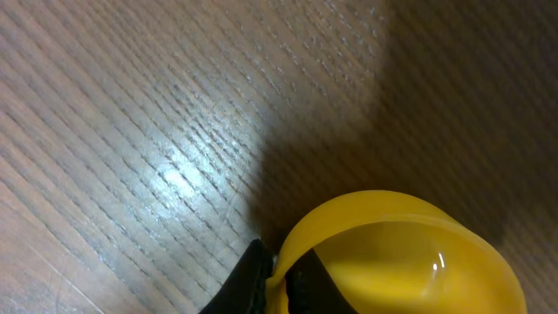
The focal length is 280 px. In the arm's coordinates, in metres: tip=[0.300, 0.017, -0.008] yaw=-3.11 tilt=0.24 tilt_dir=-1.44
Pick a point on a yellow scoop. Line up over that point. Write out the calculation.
Yellow scoop: at (410, 264)
Going straight down, the gripper lands at: (278, 257)
Gap right in the picture: about 0.047 m
Gap up in the picture: about -0.004 m
Picture right, in the arm's axes = (cos(yaw), sin(yaw)) = (cos(-3.11), sin(-3.11)) = (-1.000, -0.032)
Picture up, in the arm's axes = (-sin(yaw), cos(yaw)) = (0.032, -1.000)
Move = gap right * picture right + gap up * picture up = 0.047 * (-1.000, -0.032) + (-0.004) * (0.032, -1.000) = (-0.047, 0.002) m
Target = tip + move = (0.300, 0.017) + (-0.047, 0.002) = (0.253, 0.019) m
Length of the move = sqrt((-0.047)^2 + 0.002^2) = 0.047 m
Lined up before moving (within 0.02 m)? 0.047 >= 0.02, so no
